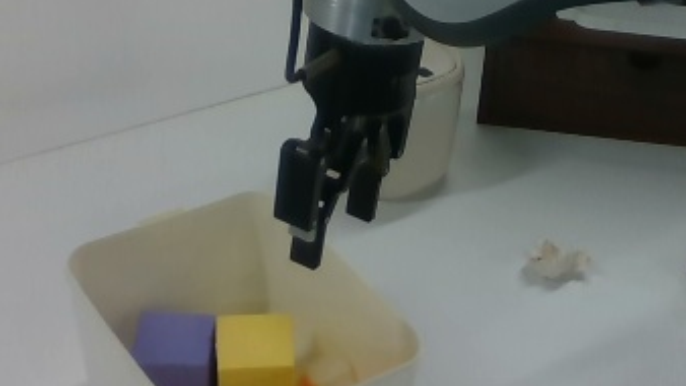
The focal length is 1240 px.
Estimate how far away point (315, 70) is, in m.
0.78
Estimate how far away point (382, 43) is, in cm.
78.4
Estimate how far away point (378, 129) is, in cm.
82.8
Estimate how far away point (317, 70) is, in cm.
77.7
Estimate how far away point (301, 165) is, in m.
0.77
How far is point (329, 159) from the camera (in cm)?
80.2
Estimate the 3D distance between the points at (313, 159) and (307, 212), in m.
0.04
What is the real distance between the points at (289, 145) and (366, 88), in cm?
6.0
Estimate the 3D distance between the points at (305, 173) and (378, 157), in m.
0.10
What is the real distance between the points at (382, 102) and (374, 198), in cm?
12.6
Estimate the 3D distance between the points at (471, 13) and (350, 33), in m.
0.15
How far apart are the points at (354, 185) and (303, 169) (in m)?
0.12
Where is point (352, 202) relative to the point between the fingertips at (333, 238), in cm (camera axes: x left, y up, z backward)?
-1.1, 2.5, -2.5
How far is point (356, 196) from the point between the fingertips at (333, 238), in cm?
3.9
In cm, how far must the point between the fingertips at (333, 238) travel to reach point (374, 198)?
4.2
